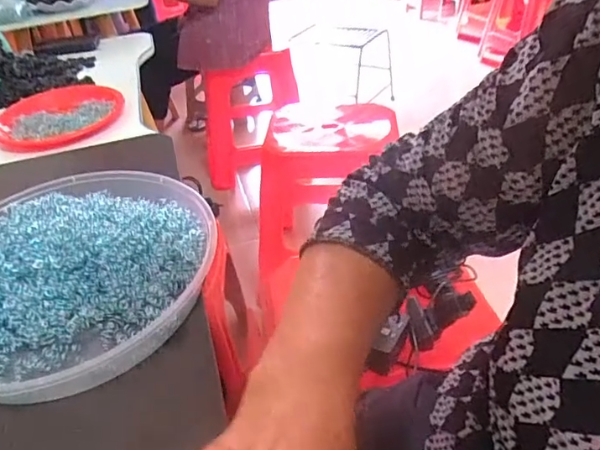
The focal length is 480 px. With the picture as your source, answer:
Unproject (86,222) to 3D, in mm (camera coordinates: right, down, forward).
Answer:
(-170, -2, 373)

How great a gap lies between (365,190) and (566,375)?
0.16 meters

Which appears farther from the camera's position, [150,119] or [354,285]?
[150,119]

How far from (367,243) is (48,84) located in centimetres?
103.0

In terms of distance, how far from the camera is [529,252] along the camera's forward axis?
0.26m

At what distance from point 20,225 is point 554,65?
37.2 centimetres

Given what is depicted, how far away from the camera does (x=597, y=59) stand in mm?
210

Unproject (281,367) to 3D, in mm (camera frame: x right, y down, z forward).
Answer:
(-9, 70, 237)

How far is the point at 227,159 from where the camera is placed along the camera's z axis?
1750 mm

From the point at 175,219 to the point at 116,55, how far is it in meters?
1.03

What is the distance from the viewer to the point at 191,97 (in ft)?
7.39

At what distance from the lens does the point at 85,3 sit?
1.32 meters

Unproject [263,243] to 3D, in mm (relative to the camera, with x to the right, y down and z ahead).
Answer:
(-120, 58, 1557)

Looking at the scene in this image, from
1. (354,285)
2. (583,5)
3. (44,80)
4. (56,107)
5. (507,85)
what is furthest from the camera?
(44,80)

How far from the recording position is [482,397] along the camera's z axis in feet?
1.01

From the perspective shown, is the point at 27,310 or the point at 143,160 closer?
the point at 27,310

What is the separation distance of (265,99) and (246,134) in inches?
7.34

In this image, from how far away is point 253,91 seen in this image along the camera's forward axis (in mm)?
2497

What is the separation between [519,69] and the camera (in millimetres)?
249

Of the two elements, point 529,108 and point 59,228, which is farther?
point 59,228

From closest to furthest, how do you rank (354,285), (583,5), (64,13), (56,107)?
(583,5)
(354,285)
(56,107)
(64,13)

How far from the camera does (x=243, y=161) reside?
5.869 ft

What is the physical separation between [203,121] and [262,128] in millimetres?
293
